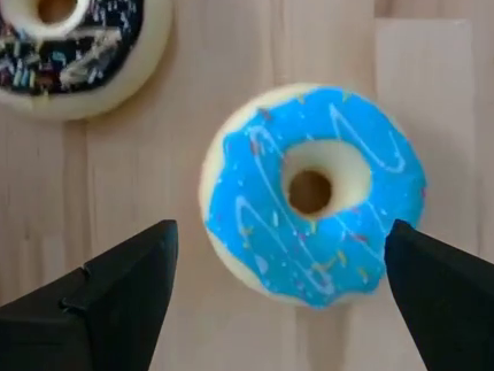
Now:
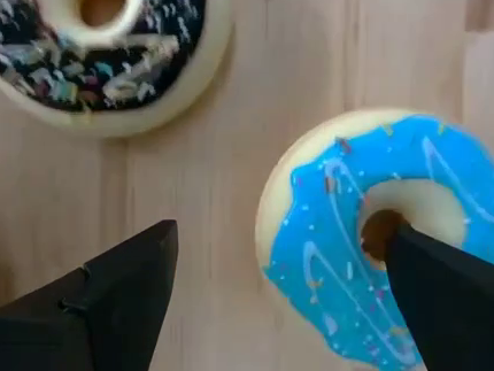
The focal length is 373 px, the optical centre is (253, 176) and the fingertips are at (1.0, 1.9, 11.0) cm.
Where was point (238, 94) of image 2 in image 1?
[181, 80]
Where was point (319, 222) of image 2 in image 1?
[247, 179]
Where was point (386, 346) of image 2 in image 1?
[310, 281]
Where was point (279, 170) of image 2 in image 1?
[216, 139]
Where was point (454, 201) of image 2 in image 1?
[359, 156]
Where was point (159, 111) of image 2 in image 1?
[109, 94]
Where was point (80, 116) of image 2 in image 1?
[39, 98]
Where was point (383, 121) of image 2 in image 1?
[298, 93]
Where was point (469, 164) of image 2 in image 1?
[368, 125]
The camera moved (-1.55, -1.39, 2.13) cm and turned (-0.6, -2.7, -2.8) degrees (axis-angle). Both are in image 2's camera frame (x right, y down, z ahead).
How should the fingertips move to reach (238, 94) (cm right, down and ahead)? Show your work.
In image 1: (181, 80)
Lens distortion: small
With the camera's turn undone = (181, 80) rotated by (0.6, 2.7, 2.8) degrees = (204, 74)
Parallax in x = 204 - 238 = -34 px
Pixels from centre = 204 - 253 = -49 px
Depth = (focal length * move right - pixels from centre * move ahead) / parallax = (373 * (-1.55) - (-49) * 2.13) / (-34) = (-578.15 - (-104.37)) / (-34) = -473.78 / (-34) = 13.9 cm
Right of the camera = (x - centre x) * depth / focal length = (238 - 253) * 13.9 / 373 = -0.6 cm
Down from the camera = (y - centre y) * depth / focal length = (94 - 176) * 13.9 / 373 = -3.1 cm
Offset = (right, down, depth) - fingertips = (-0.6, -3.1, 13.9) - (1.0, 1.9, 11.0) = (-1.6, -5.0, 2.9) cm
Would the fingertips close on that exact spot? no
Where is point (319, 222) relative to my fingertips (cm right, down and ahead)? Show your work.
In image 1: (247, 179)
Lens distortion: small
With the camera's turn undone = (247, 179) rotated by (0.6, 2.7, 2.8) degrees = (265, 175)
Parallax in x = 265 - 319 = -54 px
Pixels from centre = 265 - 253 = 12 px
Depth = (focal length * move right - pixels from centre * move ahead) / parallax = (373 * (-1.55) - 12 * 2.13) / (-54) = (-578.15 - 25.56) / (-54) = -603.71 / (-54) = 11.2 cm
Right of the camera = (x - centre x) * depth / focal length = (319 - 253) * 11.2 / 373 = 2.0 cm
Down from the camera = (y - centre y) * depth / focal length = (222 - 176) * 11.2 / 373 = 1.4 cm
Offset = (right, down, depth) - fingertips = (2.0, 1.4, 11.2) - (1.0, 1.9, 11.0) = (1.0, -0.5, 0.2) cm
Would the fingertips close on that exact spot? yes
